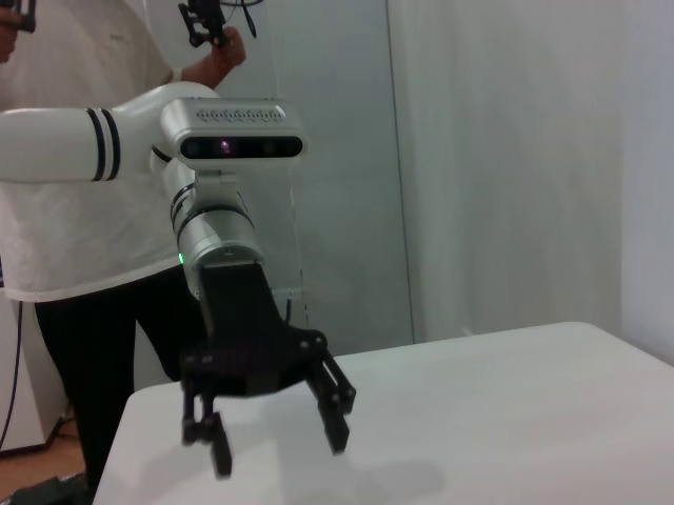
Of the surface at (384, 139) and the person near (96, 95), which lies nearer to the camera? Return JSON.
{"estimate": "person near (96, 95)"}

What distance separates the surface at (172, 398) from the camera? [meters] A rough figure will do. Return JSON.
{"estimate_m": 0.73}

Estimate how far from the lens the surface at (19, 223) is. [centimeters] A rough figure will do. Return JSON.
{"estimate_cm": 103}

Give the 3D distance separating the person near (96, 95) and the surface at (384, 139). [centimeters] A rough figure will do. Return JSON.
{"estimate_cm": 107}

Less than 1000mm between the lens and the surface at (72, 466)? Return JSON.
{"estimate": false}

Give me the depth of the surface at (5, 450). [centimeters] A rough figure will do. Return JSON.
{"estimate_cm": 211}

